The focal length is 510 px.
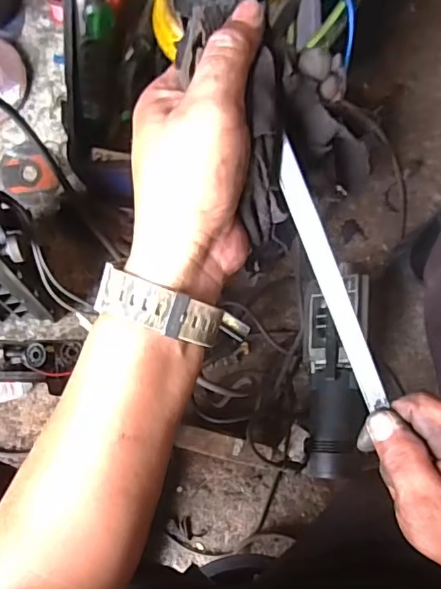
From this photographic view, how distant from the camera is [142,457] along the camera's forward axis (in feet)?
0.93

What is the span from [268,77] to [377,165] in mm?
691

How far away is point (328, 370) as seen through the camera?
0.76 meters

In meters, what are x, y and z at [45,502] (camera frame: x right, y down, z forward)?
(-0.103, 0.122, 0.269)

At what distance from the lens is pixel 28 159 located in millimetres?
614

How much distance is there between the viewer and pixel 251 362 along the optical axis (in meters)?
0.85

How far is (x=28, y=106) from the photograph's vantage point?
2.064ft

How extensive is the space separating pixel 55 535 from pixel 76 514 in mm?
18

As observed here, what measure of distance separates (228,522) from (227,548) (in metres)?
0.04

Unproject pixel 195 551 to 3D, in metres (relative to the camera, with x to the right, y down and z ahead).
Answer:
(-0.040, 0.417, 0.736)

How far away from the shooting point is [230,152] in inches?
11.33

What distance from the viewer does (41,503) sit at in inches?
10.60

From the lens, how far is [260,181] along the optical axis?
1.028 feet

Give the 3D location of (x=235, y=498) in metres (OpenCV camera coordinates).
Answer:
(0.024, 0.338, 0.777)

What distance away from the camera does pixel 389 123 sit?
98.1 cm
